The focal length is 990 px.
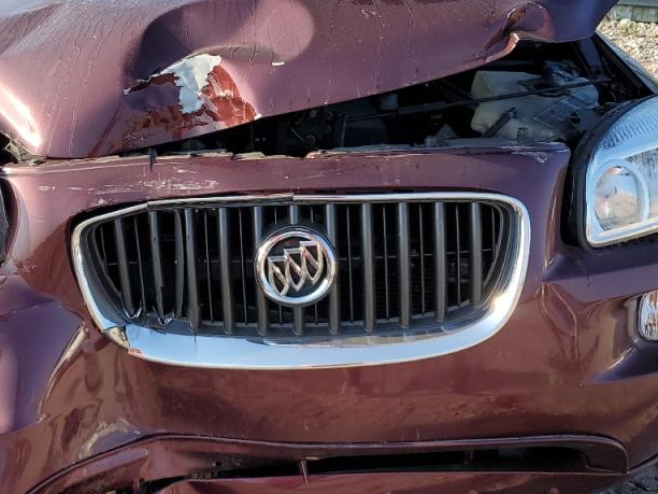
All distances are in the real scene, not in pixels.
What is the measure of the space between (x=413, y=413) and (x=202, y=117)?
61 centimetres

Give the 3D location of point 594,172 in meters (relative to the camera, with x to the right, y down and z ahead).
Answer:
(0.47, -0.13, 1.82)

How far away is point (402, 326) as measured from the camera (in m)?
1.72

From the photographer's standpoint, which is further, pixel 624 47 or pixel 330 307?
pixel 624 47

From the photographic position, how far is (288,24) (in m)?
1.77

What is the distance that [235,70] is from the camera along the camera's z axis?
170 centimetres

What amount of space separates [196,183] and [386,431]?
526mm

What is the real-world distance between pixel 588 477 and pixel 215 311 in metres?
0.76

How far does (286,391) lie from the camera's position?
1.64 meters

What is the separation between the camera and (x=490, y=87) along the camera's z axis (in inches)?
90.6

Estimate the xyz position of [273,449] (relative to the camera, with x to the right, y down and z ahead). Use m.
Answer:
(-0.09, 0.33, 1.66)

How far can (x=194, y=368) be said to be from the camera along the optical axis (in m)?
1.60

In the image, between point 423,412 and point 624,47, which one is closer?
point 423,412

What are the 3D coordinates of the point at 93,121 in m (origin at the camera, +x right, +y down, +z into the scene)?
(-0.39, -0.21, 1.61)

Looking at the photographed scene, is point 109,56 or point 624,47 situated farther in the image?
point 624,47

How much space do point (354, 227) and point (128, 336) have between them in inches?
16.6

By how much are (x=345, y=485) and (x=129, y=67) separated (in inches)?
31.5

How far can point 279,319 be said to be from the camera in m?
1.70

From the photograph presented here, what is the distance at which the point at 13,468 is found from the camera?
1.50 m

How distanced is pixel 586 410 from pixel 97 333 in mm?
867

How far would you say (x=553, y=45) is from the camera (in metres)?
2.36
